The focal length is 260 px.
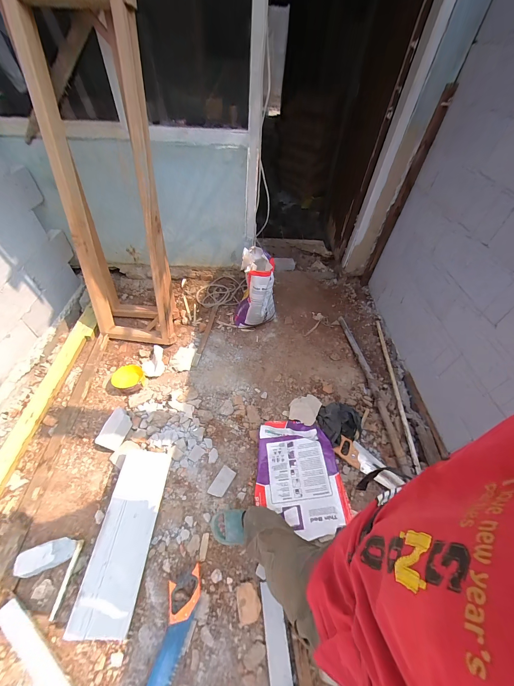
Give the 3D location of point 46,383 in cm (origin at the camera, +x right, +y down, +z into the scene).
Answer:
(-121.8, 23.5, 148.6)

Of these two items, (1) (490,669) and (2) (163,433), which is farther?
(2) (163,433)

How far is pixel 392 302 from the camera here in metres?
1.761

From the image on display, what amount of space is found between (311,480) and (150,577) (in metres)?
0.762

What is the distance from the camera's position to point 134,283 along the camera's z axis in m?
2.120

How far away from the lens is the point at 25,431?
1343mm

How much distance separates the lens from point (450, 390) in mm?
1276

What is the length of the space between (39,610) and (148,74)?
230.0 centimetres

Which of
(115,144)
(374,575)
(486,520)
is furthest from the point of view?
(115,144)

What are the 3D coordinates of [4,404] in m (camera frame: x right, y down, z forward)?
(-1.381, 0.335, 1.406)

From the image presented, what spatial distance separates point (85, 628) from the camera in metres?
0.853

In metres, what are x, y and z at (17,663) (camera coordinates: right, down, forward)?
(-0.813, 1.087, 0.871)

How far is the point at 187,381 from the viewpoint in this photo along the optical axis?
1.567 meters

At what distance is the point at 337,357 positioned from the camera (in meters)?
1.771

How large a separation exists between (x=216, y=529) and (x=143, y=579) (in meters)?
0.325

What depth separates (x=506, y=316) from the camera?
3.426 feet

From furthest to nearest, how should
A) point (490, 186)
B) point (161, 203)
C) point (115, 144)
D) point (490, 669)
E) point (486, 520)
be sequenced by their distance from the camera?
point (161, 203)
point (115, 144)
point (490, 186)
point (486, 520)
point (490, 669)

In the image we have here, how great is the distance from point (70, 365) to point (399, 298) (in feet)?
7.096

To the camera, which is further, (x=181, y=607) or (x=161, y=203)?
(x=161, y=203)

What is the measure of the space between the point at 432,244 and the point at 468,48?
0.885 meters

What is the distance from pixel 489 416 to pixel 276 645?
1172 mm

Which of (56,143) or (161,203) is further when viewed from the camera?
(161,203)

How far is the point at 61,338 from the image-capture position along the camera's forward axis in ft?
5.913
